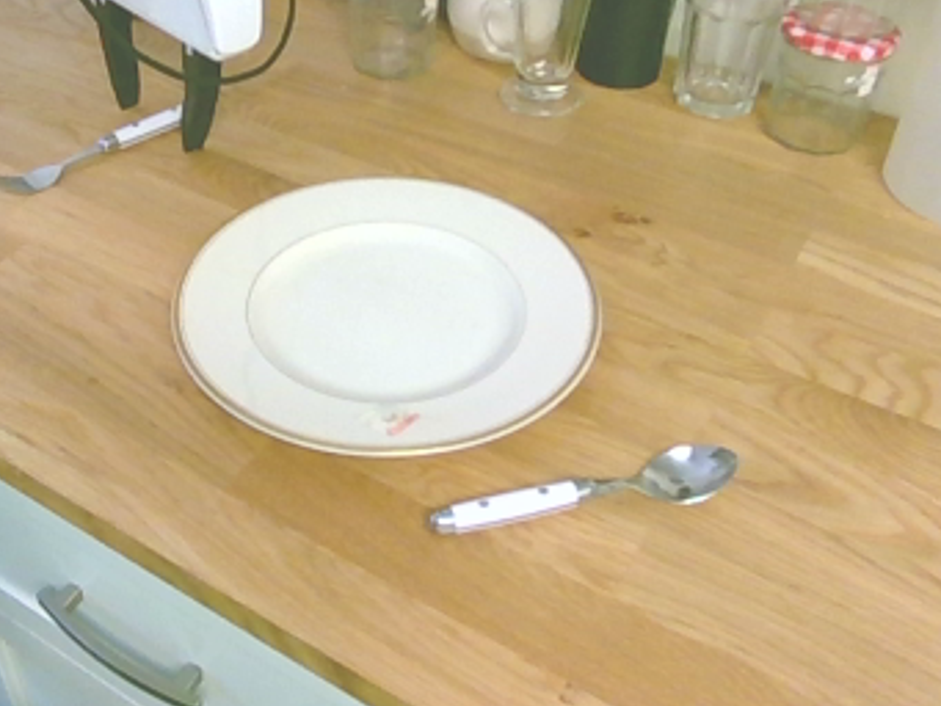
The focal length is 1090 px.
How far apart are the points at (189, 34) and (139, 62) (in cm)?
12.7
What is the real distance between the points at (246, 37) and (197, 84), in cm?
6.5
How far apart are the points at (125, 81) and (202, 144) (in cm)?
9.0
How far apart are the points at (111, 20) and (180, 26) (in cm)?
10.5
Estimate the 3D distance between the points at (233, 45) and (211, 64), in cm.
5.3
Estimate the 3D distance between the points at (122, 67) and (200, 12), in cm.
14.8
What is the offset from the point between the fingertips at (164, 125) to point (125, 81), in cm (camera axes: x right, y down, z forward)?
-3.1, -3.5, 0.4
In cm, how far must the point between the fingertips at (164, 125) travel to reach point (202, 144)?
4.8
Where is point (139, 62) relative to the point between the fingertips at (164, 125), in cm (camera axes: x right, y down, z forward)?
-2.0, -5.0, 0.5
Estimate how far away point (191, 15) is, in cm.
72.9
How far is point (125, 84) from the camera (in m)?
0.85
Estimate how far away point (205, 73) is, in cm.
77.3
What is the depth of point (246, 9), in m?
0.72
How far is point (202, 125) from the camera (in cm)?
80.6
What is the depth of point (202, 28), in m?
0.72
